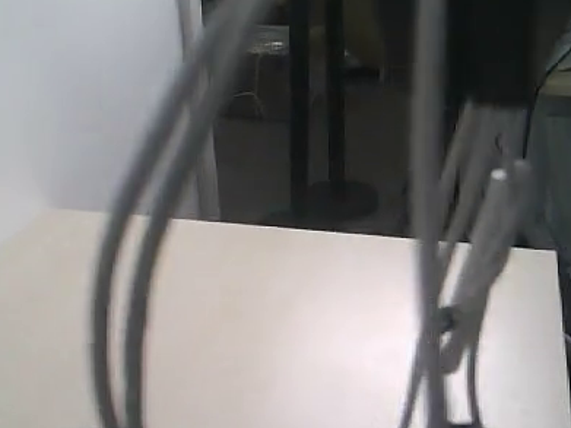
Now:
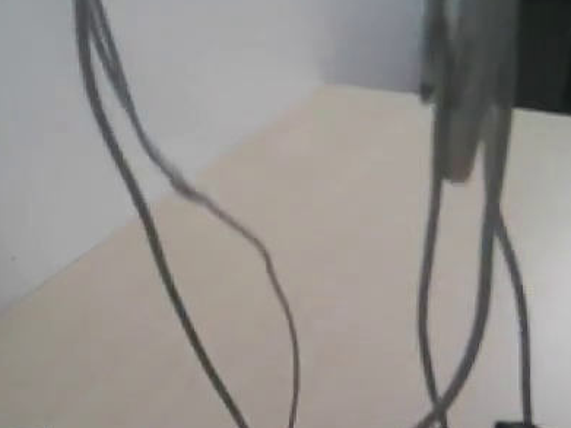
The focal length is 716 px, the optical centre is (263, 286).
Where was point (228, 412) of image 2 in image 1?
out of view
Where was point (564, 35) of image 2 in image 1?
[284, 148]
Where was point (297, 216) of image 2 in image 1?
[24, 345]
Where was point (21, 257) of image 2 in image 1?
out of view
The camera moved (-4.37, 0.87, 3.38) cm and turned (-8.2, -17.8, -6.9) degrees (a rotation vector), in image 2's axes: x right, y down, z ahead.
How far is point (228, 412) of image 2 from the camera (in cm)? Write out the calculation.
In image 1: out of view, so can't triangulate
Depth by eye ≈ 55.1 cm
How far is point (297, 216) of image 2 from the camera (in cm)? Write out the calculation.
In image 1: (24, 345)
Lens distortion: small
Corrected for the turn = (24, 345) rotated by (8.2, 17.8, 6.9) degrees = (256, 227)
Shift in x = 256 − 297 = -41 px
Pixels from centre = 256 − 263 = -7 px
Depth = (focal length × move right − pixels from centre × move ahead) / shift = (716 × (-4.37) − (-7) × 3.38) / (-41) = (-3128.92 − (-23.66)) / (-41) = -3105.26 / (-41) = 75.7 cm
